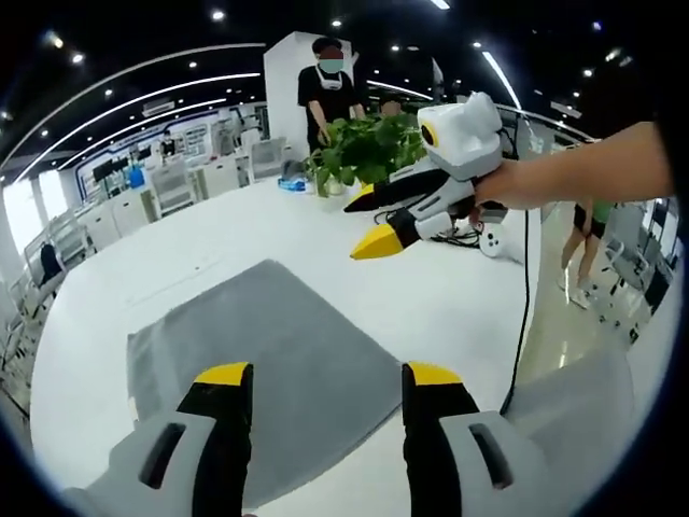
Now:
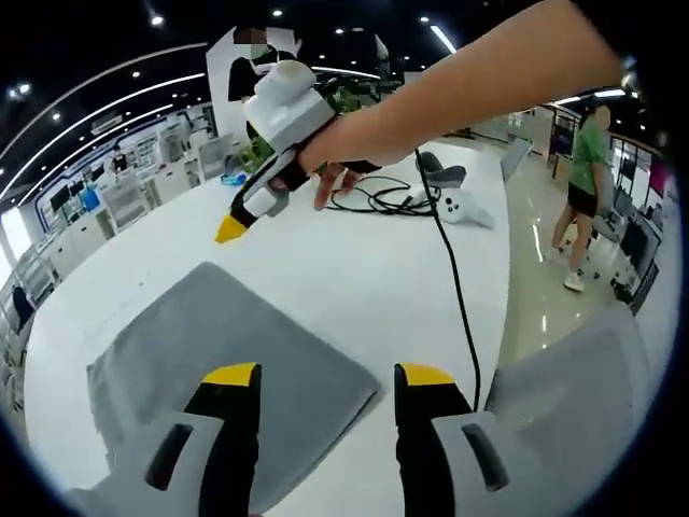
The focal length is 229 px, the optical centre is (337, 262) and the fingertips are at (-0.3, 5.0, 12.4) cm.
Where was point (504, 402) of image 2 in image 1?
[518, 412]
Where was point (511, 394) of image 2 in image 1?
[524, 406]
